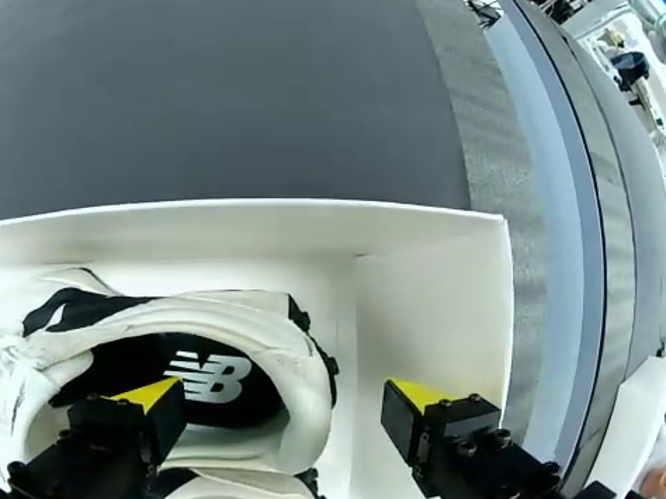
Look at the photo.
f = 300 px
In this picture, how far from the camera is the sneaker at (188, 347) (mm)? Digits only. 145
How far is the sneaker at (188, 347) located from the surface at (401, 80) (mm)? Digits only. 291
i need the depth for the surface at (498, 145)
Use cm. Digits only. 28.2
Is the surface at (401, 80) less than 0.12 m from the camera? No.
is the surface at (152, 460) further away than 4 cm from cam Yes.
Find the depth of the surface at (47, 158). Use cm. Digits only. 16.1
